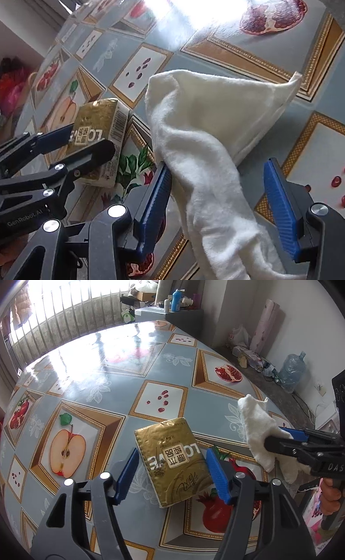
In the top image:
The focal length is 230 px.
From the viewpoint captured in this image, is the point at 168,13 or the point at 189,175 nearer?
the point at 189,175

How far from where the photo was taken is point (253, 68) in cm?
15.4

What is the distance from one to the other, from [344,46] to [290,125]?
73 millimetres

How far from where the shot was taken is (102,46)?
329mm

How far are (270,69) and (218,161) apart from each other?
0.08m

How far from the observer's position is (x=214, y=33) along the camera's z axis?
19.3 cm

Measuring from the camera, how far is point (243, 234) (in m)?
0.10

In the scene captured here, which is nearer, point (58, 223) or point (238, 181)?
point (58, 223)

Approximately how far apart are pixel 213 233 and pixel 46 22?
1.62 metres

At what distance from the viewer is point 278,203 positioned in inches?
3.36

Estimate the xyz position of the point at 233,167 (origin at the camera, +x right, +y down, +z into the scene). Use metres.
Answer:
(0.030, 0.014, 0.114)

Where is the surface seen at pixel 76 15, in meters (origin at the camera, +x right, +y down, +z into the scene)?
(-0.294, -0.343, 0.569)

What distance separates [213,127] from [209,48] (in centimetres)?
9.1

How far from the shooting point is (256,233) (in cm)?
9.8

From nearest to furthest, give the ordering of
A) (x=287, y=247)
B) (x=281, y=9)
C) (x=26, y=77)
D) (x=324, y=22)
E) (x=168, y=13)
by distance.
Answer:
(x=287, y=247) < (x=324, y=22) < (x=281, y=9) < (x=168, y=13) < (x=26, y=77)

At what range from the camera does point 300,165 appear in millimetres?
111

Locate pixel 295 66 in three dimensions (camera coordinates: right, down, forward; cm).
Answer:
(8.1, -4.8, 13.4)

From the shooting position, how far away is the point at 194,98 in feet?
0.43

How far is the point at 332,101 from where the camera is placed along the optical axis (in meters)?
0.11

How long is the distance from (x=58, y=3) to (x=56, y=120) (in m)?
1.25

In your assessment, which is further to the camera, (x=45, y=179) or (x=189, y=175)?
(x=45, y=179)

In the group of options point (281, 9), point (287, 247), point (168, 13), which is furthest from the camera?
point (168, 13)

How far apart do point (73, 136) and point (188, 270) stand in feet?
0.49
